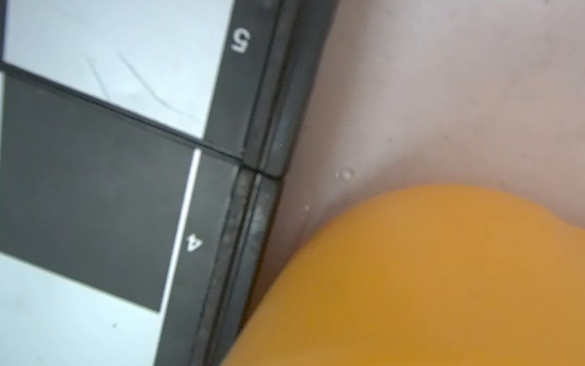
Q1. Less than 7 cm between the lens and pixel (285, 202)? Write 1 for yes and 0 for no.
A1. 0

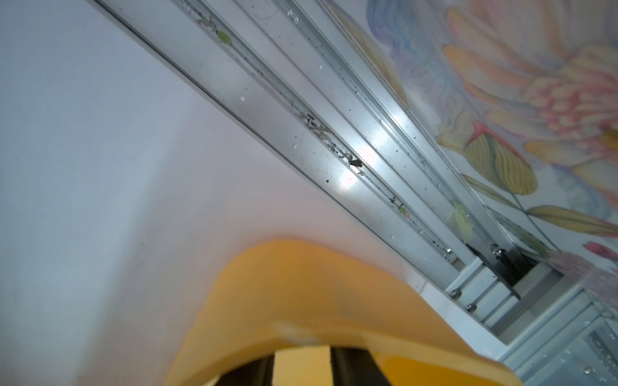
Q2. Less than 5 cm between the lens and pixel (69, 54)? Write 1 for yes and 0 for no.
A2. 0

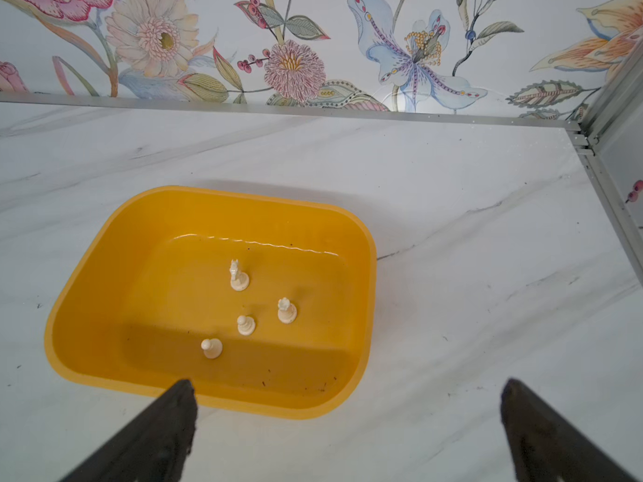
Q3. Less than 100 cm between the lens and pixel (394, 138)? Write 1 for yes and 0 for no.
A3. 1

